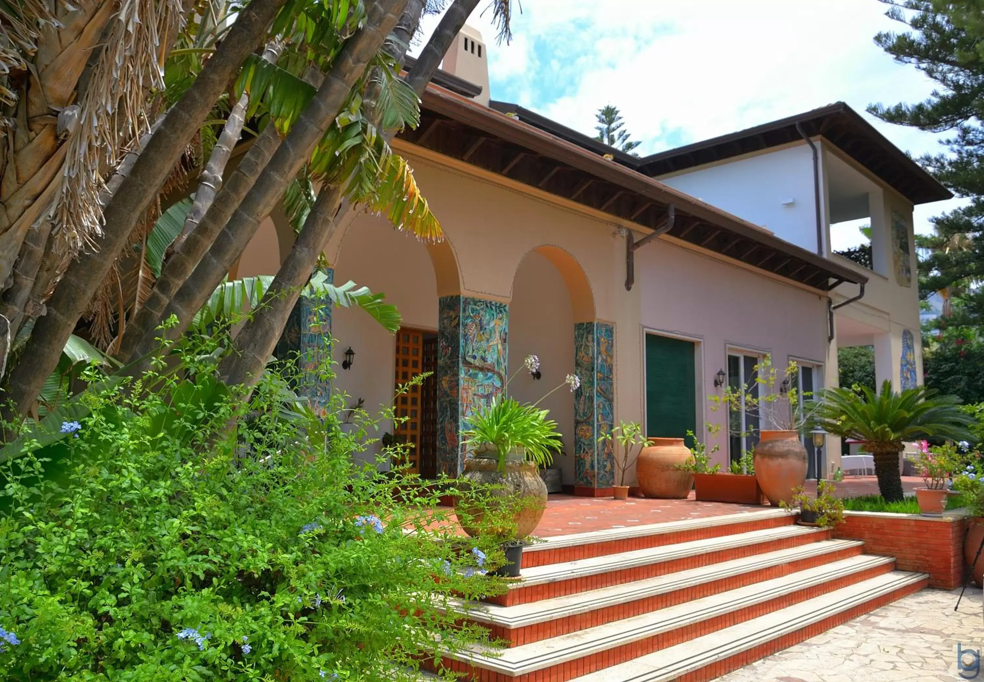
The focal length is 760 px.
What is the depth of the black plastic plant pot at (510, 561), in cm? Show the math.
Edges: (512, 541), (508, 577)
Actual size ≈ 23.8 cm
Size in the image = √((512 − 508)² + (577 − 541)²) = 36 px
Distance = focal length × actual size ÷ size in the image = 760 × 23.8 ÷ 36 = 502.4 cm
